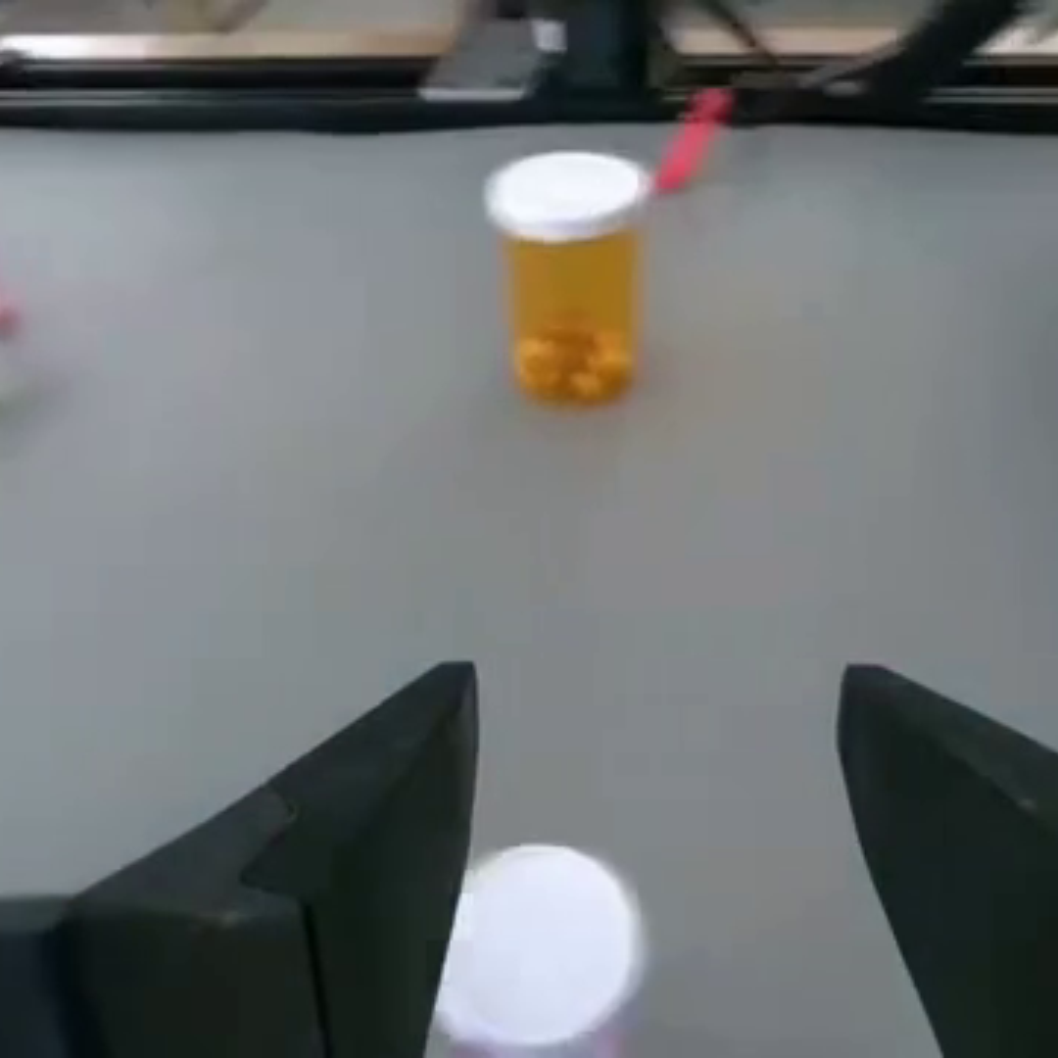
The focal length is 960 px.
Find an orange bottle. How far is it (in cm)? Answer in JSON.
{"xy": [571, 280], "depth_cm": 27.3}
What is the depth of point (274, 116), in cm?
46.5
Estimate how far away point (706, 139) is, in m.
0.441
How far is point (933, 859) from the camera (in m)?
0.083
